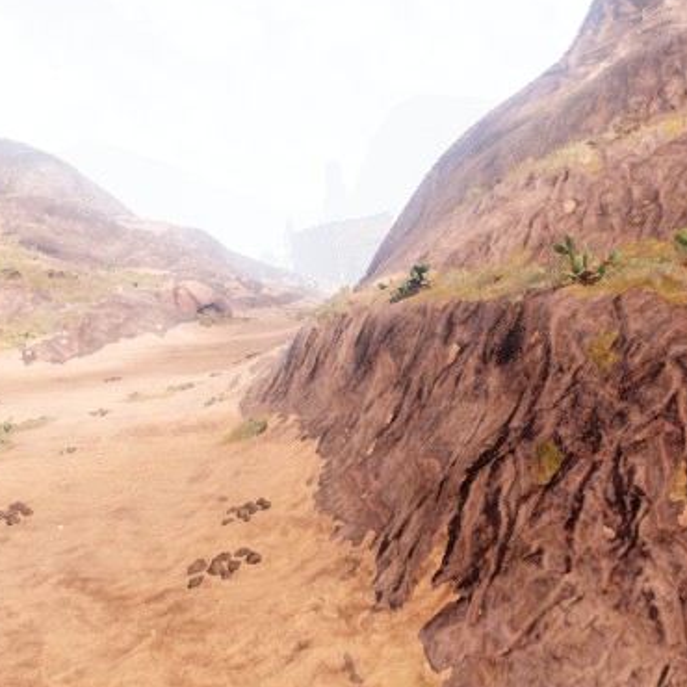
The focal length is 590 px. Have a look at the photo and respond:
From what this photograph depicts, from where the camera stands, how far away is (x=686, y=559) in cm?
359

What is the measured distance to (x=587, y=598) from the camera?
3.76 meters

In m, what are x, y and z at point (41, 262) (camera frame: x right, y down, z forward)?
(-20.77, -5.65, 40.08)

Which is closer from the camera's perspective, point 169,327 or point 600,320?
point 600,320

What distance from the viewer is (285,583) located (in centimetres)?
579

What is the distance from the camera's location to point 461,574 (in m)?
4.53

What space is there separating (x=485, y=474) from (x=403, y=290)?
18.6 feet

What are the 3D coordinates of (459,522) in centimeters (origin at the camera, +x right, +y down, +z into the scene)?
(95, 145, 503)

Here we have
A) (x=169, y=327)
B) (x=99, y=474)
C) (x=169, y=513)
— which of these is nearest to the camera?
(x=169, y=513)

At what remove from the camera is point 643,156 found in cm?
1033

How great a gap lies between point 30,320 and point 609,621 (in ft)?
104

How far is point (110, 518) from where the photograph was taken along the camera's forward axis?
8.14 metres

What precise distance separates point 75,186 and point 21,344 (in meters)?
46.9

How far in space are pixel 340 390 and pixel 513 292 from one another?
138 inches

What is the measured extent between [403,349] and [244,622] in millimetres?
4744

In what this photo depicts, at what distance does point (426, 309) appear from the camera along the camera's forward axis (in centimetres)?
925

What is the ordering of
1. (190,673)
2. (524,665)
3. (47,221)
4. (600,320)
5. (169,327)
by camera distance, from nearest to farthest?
(524,665) < (190,673) < (600,320) < (169,327) < (47,221)

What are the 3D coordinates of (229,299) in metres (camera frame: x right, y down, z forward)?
(-9.78, -3.87, 50.30)

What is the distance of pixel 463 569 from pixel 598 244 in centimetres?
639

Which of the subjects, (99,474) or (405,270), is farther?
(405,270)

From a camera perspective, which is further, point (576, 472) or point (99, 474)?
point (99, 474)

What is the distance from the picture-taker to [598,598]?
3.72 meters

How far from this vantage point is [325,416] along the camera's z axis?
9397 millimetres
